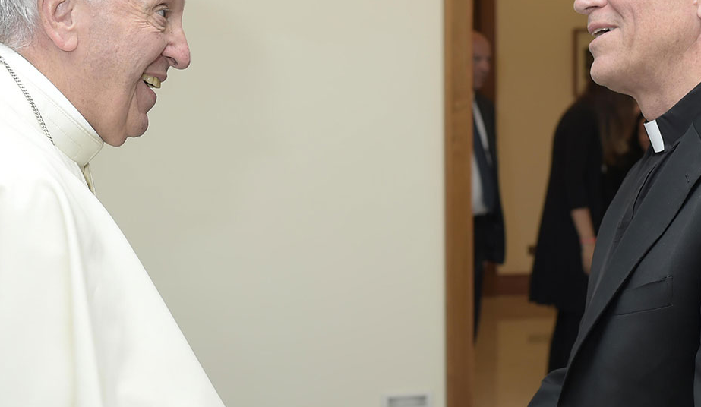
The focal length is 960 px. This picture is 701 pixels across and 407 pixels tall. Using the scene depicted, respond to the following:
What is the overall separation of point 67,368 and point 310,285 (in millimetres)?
2743

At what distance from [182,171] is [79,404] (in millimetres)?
2685

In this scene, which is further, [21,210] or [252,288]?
[252,288]

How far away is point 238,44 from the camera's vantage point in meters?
3.94

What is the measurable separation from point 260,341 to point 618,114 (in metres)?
2.06

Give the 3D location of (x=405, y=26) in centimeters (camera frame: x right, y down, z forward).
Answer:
(23, -74, 403)

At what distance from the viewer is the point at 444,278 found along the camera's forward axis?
415 centimetres

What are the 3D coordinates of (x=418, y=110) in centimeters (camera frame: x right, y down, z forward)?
(29, -39, 407)

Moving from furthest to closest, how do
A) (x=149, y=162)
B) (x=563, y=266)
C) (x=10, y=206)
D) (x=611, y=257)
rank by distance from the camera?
(x=563, y=266)
(x=149, y=162)
(x=611, y=257)
(x=10, y=206)

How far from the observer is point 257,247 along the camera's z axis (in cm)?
401

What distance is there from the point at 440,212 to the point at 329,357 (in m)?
0.78

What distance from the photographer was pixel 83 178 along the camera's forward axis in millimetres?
1625

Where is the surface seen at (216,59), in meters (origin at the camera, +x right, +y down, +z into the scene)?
(-0.54, -0.58, 3.93)

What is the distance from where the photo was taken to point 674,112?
159cm

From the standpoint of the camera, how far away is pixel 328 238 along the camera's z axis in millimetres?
4053

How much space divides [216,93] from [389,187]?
0.82 m

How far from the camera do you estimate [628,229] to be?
155 centimetres

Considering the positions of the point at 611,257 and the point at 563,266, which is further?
the point at 563,266

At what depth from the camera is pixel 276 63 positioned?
3.97 m

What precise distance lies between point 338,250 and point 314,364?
489 millimetres

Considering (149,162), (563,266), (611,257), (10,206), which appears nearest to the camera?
(10,206)

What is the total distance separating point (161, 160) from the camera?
3940 millimetres

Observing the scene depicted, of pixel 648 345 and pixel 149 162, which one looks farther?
pixel 149 162
